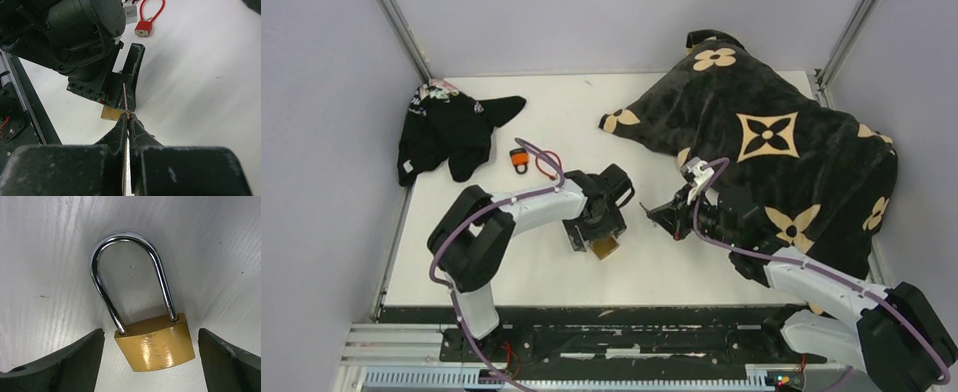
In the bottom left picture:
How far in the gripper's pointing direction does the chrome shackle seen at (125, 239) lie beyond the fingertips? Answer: around 20 millimeters
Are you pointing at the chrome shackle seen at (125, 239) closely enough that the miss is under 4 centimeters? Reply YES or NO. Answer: NO
